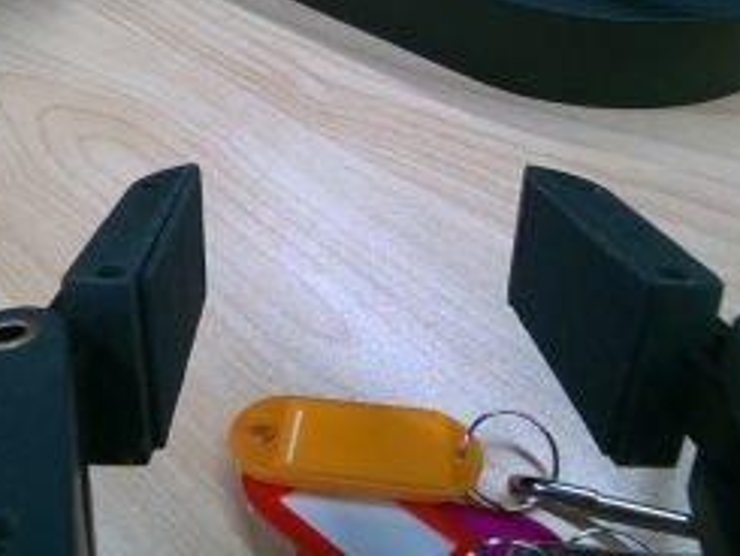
The real-world length of the orange tag comes to approximately 47 mm.
The orange tag appears at a camera distance of 123 mm.
